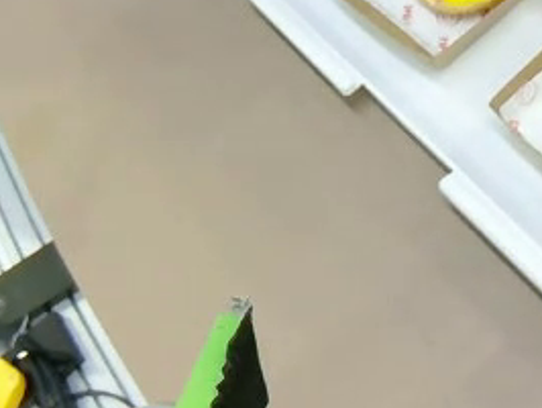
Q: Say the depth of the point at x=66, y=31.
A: 26.5 in
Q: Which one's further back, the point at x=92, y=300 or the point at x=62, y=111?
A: the point at x=62, y=111
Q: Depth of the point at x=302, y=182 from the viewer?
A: 20.5 in
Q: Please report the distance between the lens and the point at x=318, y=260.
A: 19.5 in
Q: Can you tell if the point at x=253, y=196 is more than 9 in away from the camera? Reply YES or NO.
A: YES
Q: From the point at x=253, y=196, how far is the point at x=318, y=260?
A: 2.8 in
